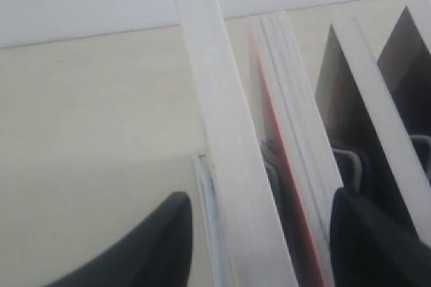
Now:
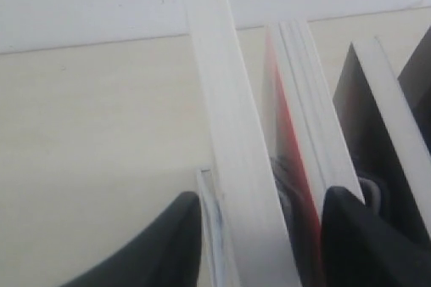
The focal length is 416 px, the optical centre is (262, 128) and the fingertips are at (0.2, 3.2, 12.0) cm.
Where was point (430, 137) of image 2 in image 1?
[408, 116]
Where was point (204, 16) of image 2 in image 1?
[191, 4]
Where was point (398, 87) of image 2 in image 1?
[377, 70]
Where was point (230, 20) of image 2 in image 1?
[218, 11]
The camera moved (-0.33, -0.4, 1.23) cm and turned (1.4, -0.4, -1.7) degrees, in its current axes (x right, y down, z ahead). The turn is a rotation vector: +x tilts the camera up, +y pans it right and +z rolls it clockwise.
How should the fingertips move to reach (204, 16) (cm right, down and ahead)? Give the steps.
In image 1: (191, 4)
Lens distortion: small
With the camera's turn undone = (191, 4) rotated by (-1.4, 0.4, 1.7) degrees = (198, 13)
Disparity in x = 198 - 204 = -6 px, too small to triangulate
Depth ~ 16.7 cm
Right of the camera = (x - centre x) * depth / focal length = (204 - 262) * 16.7 / 416 = -2.3 cm
Down from the camera = (y - centre y) * depth / focal length = (16 - 128) * 16.7 / 416 = -4.5 cm
From the fingertips = (right, down, depth) - fingertips = (-2.3, -4.5, 16.7) - (0.2, 3.2, 12.0) = (-2.5, -7.7, 4.7) cm
If I closed now, would that point be between the fingertips? no
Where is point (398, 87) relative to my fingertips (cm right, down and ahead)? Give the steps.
In image 1: (377, 70)
Lens distortion: small
With the camera's turn undone = (377, 70) rotated by (-1.4, 0.4, 1.7) degrees = (381, 84)
Disparity in x = 381 - 398 = -17 px
Pixels from centre = 381 - 262 = 119 px
Depth = (focal length * move right - pixels from centre * move ahead) / disparity = (416 * (-0.33) - 119 * 1.23) / (-17) = (-137.28 - 146.37) / (-17) = -283.65 / (-17) = 16.7 cm
Right of the camera = (x - centre x) * depth / focal length = (398 - 262) * 16.7 / 416 = 5.5 cm
Down from the camera = (y - centre y) * depth / focal length = (87 - 128) * 16.7 / 416 = -1.6 cm
From the fingertips = (right, down, depth) - fingertips = (5.5, -1.6, 16.7) - (0.2, 3.2, 12.0) = (5.3, -4.8, 4.7) cm
If I closed now, would that point be between the fingertips? no
